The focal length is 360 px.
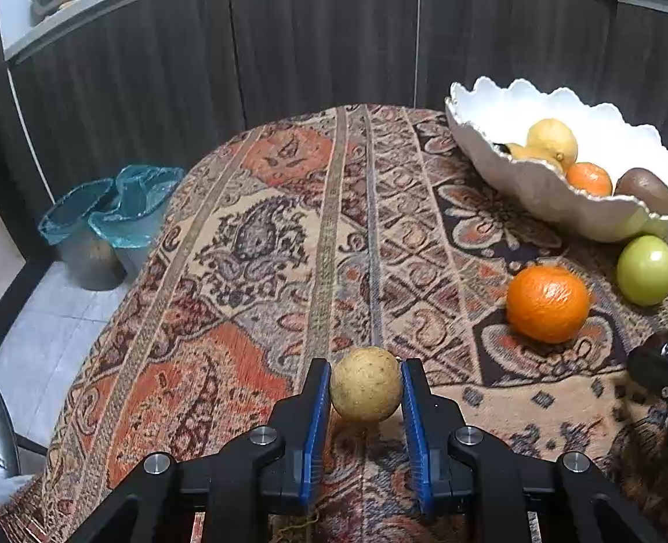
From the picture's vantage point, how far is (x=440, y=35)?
0.601 m

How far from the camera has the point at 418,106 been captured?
723mm

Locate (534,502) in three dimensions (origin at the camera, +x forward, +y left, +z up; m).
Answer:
(0.056, -0.042, -0.050)

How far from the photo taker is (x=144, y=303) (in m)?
0.208

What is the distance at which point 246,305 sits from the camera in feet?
0.667

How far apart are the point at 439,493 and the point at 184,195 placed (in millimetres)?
311

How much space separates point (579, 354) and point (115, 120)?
108.7 centimetres

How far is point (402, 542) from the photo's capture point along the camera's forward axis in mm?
107

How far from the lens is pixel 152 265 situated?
23.5 centimetres

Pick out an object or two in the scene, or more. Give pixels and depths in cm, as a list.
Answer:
- small speckled yellow fruit (366, 384): 10.4 cm
- table (265, 244): 24.1 cm

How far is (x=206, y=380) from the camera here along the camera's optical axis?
0.551 feet

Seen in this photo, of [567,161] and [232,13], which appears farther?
[232,13]

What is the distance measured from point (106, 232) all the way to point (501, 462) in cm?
93.1

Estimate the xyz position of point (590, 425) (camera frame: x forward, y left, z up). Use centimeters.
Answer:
(13.0, -12.5, -7.6)

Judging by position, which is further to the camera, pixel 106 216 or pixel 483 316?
pixel 106 216

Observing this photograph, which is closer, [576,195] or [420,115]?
[576,195]

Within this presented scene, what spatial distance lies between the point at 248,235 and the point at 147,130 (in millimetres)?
802

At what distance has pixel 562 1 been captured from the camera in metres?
0.477
